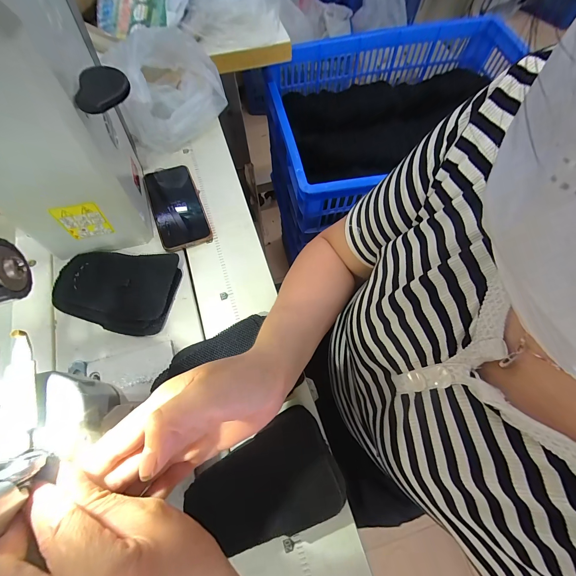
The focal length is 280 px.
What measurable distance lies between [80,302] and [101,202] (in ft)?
0.426

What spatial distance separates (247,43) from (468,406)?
726 mm

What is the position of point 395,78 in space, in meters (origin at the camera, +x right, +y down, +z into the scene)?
(0.317, -0.618, 0.814)

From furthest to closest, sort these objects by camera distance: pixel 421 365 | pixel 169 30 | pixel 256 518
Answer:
pixel 169 30, pixel 256 518, pixel 421 365

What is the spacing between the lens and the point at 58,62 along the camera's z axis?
9.50 inches

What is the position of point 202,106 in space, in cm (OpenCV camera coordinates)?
(-15.4, -32.6, 49.5)

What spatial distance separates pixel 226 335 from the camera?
34.4cm

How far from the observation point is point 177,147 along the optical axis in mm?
492

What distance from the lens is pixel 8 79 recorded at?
0.204 meters

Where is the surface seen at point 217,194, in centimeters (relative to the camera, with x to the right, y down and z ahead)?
(-12.2, -16.2, 47.4)

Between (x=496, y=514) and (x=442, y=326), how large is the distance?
11.2cm

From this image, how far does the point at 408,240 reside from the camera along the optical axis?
0.225 metres

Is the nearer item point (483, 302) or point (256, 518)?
point (483, 302)

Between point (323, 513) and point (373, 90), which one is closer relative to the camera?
point (323, 513)

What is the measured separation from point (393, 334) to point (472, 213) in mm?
104

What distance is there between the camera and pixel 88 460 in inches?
6.52

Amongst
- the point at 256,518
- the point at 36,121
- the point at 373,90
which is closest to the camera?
the point at 36,121

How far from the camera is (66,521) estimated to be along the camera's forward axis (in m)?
0.131

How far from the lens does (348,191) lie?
1.820 feet

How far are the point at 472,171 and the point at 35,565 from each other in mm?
316

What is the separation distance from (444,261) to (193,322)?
316 millimetres

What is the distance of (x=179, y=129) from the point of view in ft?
1.571
